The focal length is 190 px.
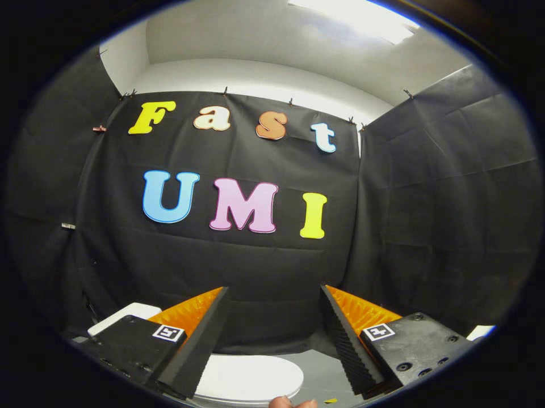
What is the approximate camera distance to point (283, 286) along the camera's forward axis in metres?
0.949

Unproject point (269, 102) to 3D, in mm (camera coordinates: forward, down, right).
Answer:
(1204, -874, -28)

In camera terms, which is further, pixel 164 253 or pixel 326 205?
pixel 326 205

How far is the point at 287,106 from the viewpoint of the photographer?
1.232 m

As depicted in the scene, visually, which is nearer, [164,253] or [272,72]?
[164,253]

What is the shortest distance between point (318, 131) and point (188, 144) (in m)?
0.893

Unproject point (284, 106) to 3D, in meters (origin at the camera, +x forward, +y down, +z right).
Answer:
(1.227, -0.854, 0.087)

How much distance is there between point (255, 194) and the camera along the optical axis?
1.013 m

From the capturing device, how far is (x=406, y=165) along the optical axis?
80.2 cm

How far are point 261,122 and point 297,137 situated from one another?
271mm

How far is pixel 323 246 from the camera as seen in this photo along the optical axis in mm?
1057

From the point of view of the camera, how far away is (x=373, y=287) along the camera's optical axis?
2.783 ft

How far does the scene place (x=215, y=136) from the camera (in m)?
1.038

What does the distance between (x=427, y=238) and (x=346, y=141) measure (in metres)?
0.990

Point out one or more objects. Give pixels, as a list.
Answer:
- ceiling light [357, 17]
- grey floor [321, 374]
- toilet tank [141, 310]
- white toilet lid [250, 377]

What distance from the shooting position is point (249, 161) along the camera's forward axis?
105.1cm

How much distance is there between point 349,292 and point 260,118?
1454mm

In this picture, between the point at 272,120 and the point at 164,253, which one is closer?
the point at 164,253
